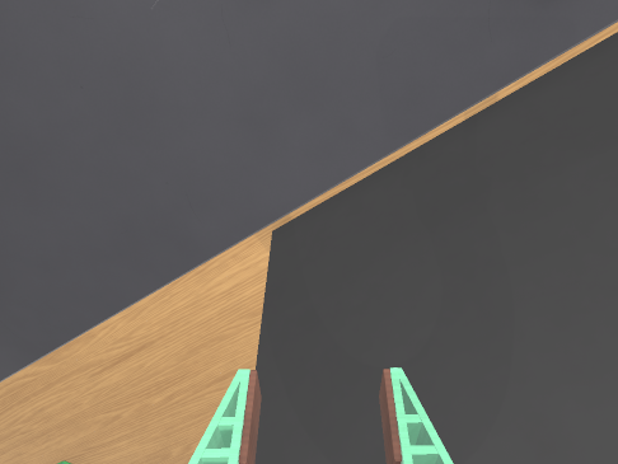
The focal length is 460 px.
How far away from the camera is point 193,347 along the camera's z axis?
50.81 inches

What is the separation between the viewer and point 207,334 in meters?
1.257

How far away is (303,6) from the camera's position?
0.591 feet

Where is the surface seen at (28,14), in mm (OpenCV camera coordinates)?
(-105, -82, 185)

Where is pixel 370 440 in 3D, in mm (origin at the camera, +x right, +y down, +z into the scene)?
(73, 245, 524)

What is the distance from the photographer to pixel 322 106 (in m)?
0.203

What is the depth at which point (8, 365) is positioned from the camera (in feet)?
1.037

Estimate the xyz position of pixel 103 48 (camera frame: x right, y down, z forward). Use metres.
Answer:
(-0.081, -0.072, 0.191)

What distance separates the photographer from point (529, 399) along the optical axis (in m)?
0.446

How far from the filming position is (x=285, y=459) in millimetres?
580

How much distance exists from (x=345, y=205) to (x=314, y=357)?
1.155ft

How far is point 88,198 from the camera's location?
234 millimetres

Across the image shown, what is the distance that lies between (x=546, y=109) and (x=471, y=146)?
128 millimetres

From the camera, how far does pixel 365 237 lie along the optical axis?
2.653 feet
